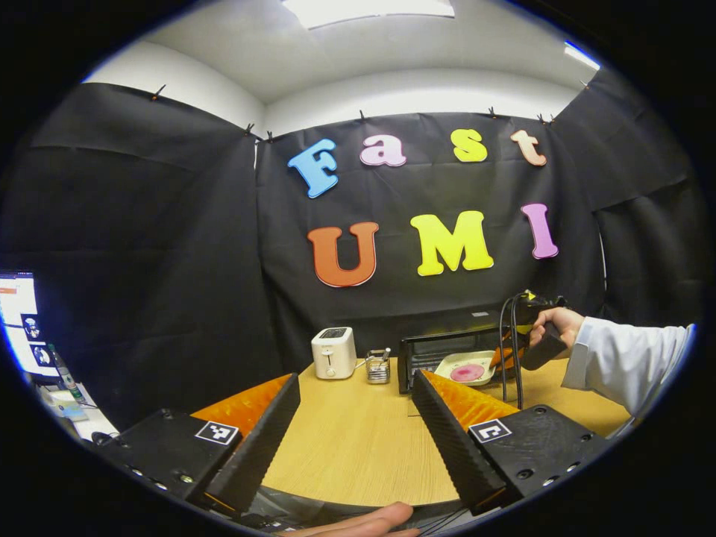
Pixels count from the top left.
The surface at column 233, row 409 vs the wooden table at column 344, row 447: is the first one nearer the camera?
A) Yes
B) No
=> A
0.5 metres: is the surface at column 278, row 188 farther than that from the camera?
A) Yes
B) No
=> A
distance camera the surface at column 377, row 374
A) 0.30 metres
B) 0.61 metres
=> B
Give an estimate of the distance between the surface at column 377, row 374 and the wooden table at column 344, row 447.
A) 0.30 metres
B) 0.90 metres
C) 0.52 metres
=> A
For this image, determine the depth of the surface at column 459, row 438.
A) 0.06 metres
B) 0.09 metres
=> A
Tell me if the surface at column 330, row 397 is farther away than the surface at column 400, row 198.
A) No
B) Yes
=> A
